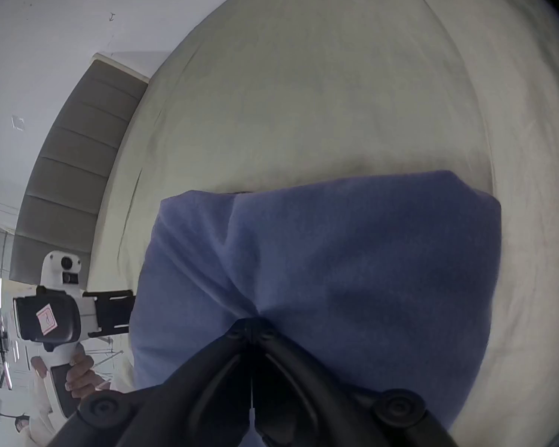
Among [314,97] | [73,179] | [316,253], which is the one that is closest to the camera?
[316,253]

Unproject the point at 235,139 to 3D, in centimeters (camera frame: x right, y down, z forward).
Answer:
(-3.9, -8.0, 18.7)

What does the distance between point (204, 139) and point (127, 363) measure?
1.162 ft

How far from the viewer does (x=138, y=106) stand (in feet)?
2.363

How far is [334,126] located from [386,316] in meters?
0.115

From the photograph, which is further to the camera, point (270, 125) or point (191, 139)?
point (191, 139)

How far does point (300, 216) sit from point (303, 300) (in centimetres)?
4.2

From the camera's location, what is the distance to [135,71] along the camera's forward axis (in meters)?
0.782

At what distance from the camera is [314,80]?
0.150 meters

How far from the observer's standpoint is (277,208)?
114mm

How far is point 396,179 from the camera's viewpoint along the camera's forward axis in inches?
3.51

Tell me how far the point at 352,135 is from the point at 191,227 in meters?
0.122

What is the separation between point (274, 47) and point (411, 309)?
0.279m

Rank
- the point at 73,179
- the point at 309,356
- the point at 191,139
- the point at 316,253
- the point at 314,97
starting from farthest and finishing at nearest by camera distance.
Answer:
the point at 73,179 > the point at 191,139 > the point at 314,97 > the point at 316,253 > the point at 309,356

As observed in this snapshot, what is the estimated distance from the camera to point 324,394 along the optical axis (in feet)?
0.169

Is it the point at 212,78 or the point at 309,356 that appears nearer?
the point at 309,356

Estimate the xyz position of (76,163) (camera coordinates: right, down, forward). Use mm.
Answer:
(-791, -256, 555)

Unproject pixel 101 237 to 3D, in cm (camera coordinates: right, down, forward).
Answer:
(-54.0, 3.8, 49.1)

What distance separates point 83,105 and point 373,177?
1.122 meters

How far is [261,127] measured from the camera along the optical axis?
0.171 m

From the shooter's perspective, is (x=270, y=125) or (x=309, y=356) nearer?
(x=309, y=356)

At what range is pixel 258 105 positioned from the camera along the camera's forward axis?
181 mm

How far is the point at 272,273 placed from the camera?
0.355 ft
